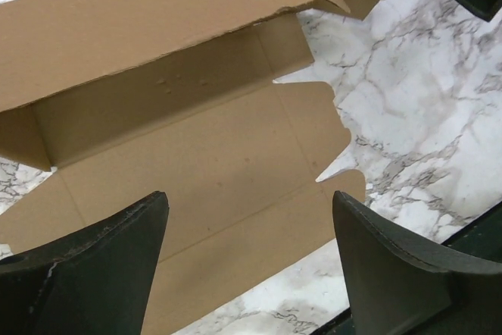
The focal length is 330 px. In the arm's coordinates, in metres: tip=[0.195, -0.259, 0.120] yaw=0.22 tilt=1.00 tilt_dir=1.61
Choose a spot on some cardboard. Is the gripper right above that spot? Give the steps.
Cardboard: pixel (111, 86)
Going straight down, the gripper lands at: (215, 195)
Offset right in the image ≈ -0.077 m
Offset up in the image ≈ 0.079 m
Image right, in the arm's axes = (cos(yaw), sin(yaw)) = (cos(0.22), sin(0.22)) = (0.976, 0.218)
Image up, in the arm's axes = (-sin(yaw), cos(yaw)) = (-0.218, 0.976)
Move = offset right × image right + offset up × image up = -0.077 × (0.976, 0.218) + 0.079 × (-0.218, 0.976) = (-0.092, 0.060) m
Target = tip + move = (0.195, -0.259) + (-0.092, 0.060) = (0.103, -0.199) m
Length of the move = √((-0.092)² + 0.060²) = 0.110 m
Lined up (within 0.02 m)? 0.110 ≥ 0.02, so no
